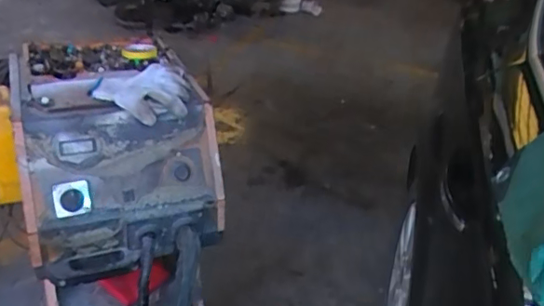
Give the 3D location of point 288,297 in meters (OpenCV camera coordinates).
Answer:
(0.054, 0.476, 1.783)

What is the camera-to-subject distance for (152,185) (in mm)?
1052

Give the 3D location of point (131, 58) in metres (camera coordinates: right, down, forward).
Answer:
(-0.321, -0.217, 1.239)

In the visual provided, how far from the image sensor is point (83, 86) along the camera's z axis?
1.049 m

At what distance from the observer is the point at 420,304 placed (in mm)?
1472

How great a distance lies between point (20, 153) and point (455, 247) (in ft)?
3.471

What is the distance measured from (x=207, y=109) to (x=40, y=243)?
15.75 inches

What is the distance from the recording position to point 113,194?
103.1 cm

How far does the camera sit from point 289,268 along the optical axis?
1973 mm

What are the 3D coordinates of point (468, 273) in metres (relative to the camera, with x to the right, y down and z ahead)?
(0.507, 0.313, 1.390)

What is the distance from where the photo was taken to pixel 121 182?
1031 mm

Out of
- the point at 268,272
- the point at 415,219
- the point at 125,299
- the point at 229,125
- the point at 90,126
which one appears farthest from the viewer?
the point at 229,125

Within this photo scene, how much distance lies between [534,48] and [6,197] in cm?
109.1

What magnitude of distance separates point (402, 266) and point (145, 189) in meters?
0.839

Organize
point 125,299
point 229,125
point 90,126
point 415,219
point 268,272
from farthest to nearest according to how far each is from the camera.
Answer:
point 229,125 → point 268,272 → point 415,219 → point 125,299 → point 90,126

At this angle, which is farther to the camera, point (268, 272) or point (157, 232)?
point (268, 272)

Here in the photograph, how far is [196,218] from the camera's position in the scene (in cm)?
109.1

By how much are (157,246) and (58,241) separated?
183mm

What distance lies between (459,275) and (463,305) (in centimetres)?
7.6

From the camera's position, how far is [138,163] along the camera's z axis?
1046mm

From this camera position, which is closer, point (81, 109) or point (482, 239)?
point (81, 109)

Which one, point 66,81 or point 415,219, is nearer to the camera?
point 66,81

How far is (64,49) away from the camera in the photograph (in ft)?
3.948
